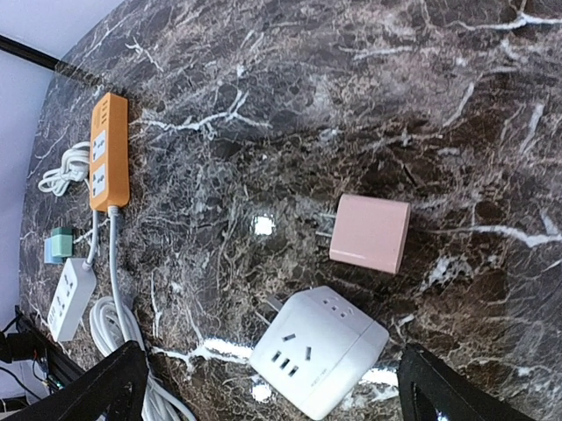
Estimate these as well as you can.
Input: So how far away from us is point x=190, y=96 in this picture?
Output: 300 millimeters
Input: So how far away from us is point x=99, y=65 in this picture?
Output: 456 millimeters
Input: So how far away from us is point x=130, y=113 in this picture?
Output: 360 millimeters
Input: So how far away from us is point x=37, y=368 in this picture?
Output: 466 millimeters
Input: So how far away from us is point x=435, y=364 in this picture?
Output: 73 millimeters
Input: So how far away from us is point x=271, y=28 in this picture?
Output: 260 millimeters
